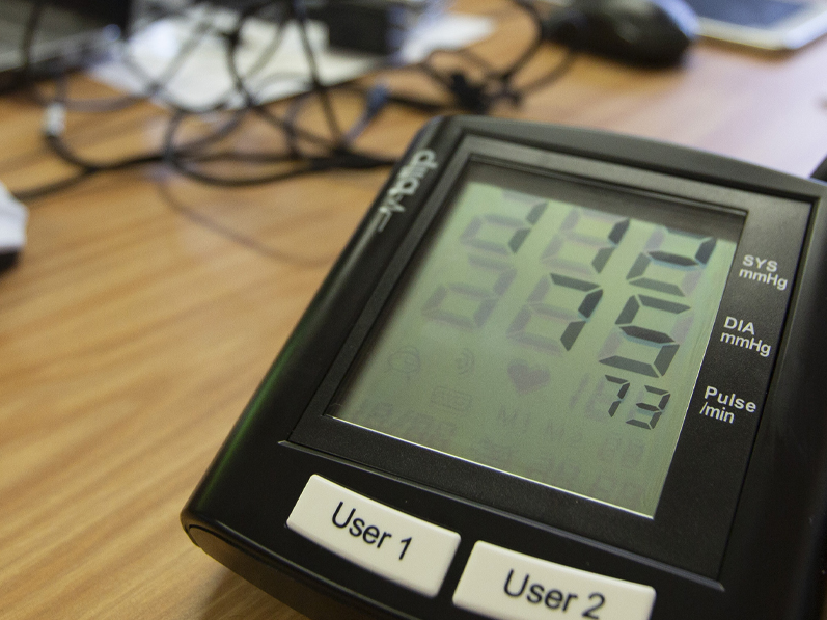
which farther the computer mouse @ (628,25) vs the blood pressure monitor: the computer mouse
the black plastic monitor casing z-depth: 204mm
